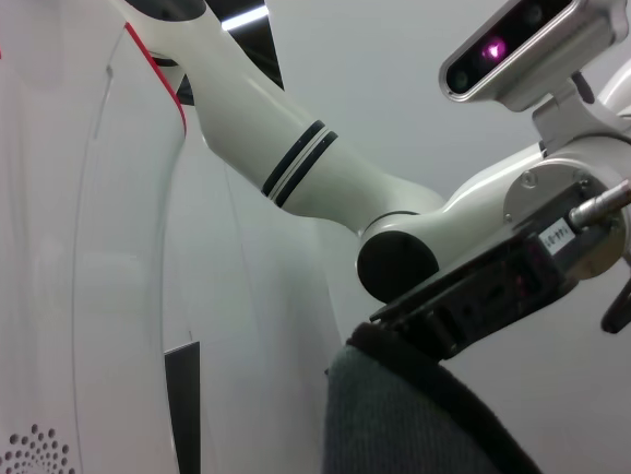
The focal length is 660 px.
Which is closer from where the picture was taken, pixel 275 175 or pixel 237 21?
pixel 275 175

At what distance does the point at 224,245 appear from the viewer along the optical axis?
2.046 m

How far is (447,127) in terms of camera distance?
71.1cm

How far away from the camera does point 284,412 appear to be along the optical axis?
2042 mm

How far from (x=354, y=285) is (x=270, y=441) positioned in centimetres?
145.0

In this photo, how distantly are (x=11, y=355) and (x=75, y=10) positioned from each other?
17.3 centimetres

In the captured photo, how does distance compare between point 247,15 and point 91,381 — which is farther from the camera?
point 247,15

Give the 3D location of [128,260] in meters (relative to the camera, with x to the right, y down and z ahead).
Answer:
(-0.094, 0.012, 0.334)

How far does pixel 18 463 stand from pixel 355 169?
12.11 inches

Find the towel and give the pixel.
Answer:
(419,439)

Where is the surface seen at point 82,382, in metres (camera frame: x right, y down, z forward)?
(-0.099, 0.062, 0.282)

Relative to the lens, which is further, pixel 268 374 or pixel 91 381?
pixel 268 374

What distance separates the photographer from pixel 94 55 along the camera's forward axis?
1.096ft

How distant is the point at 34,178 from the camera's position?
0.274 m

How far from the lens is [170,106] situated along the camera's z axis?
401 mm

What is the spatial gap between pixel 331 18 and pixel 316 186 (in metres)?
0.346

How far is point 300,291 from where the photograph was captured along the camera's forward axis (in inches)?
77.89

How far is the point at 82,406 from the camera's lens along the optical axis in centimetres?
27.9
